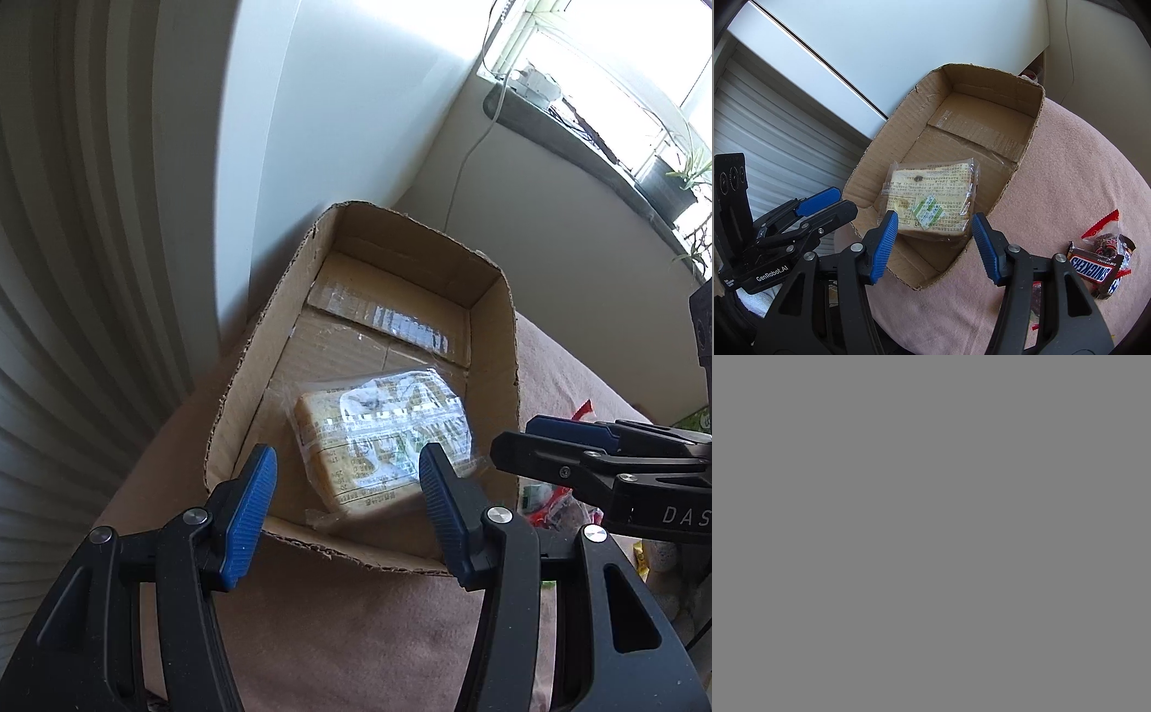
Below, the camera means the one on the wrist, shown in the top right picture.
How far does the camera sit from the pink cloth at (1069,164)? 160 millimetres or so.
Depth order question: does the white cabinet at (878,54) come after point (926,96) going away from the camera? Nope
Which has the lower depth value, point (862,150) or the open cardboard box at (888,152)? The open cardboard box at (888,152) is closer.
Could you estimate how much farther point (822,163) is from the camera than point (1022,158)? Point (822,163) sits 219 millimetres further back.
